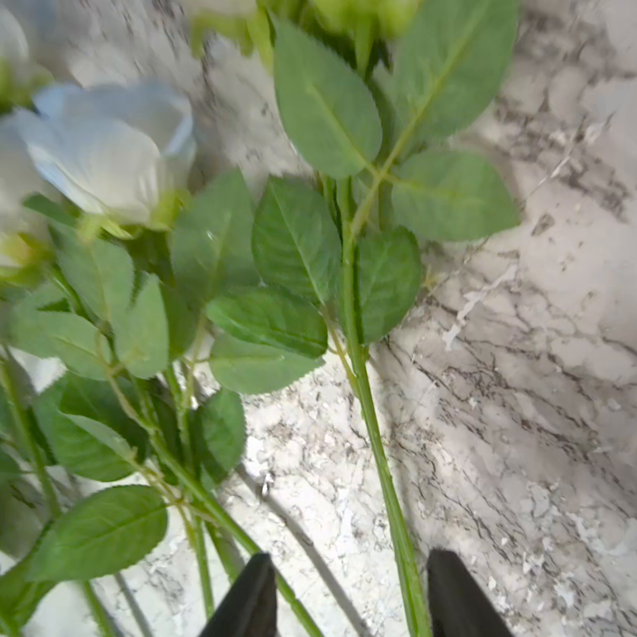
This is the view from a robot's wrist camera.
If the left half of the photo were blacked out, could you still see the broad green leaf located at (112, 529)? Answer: no
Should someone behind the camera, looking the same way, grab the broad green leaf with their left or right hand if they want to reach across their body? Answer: right
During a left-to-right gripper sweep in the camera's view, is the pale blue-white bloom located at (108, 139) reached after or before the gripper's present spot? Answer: before
